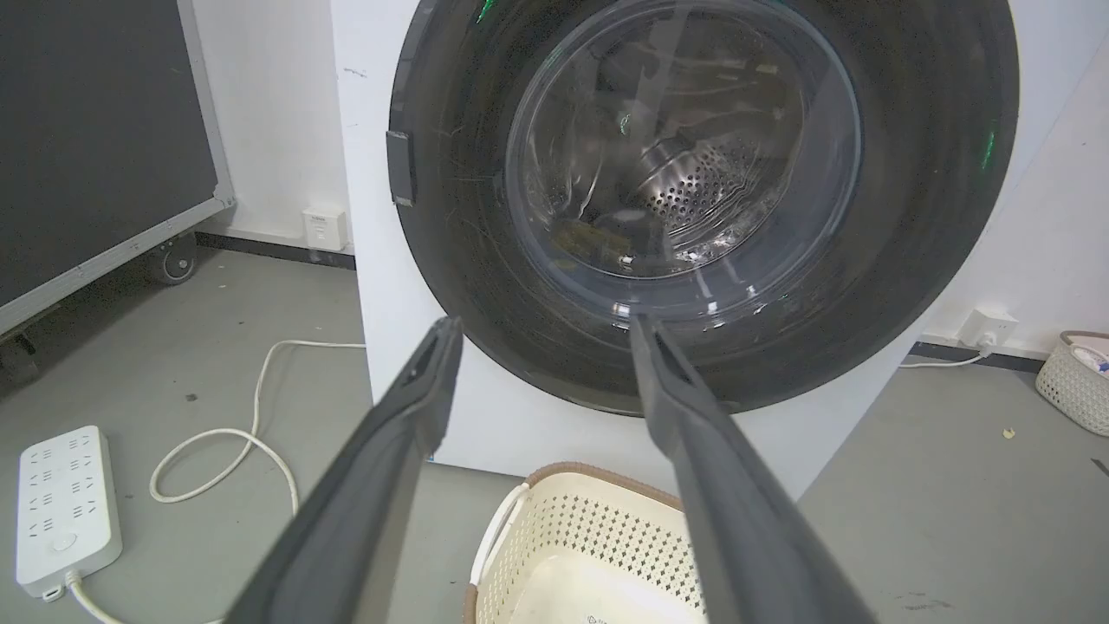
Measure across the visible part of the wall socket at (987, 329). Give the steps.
Actual span ≈ 10.5 cm
Edge pixels: (975, 349), (998, 311)
Span in the image = √((998 − 975)² + (349 − 311)²) = 44 px
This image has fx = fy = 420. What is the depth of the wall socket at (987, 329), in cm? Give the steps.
Depth = focal length × actual span / span in the image = 420 × 10.5 / 44 = 100.2 cm
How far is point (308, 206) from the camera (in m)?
1.06
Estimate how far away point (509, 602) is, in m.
0.50
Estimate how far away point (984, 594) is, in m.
0.57
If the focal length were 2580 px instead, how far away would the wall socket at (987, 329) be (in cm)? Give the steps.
Depth = focal length × actual span / span in the image = 2580 × 10.5 / 44 = 615.7 cm
